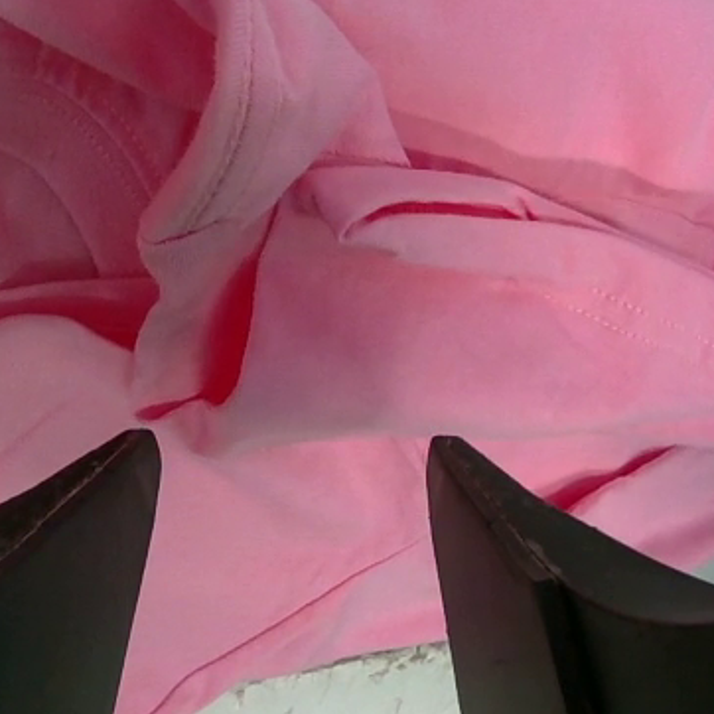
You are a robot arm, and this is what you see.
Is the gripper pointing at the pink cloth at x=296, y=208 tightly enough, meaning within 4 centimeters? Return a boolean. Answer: true
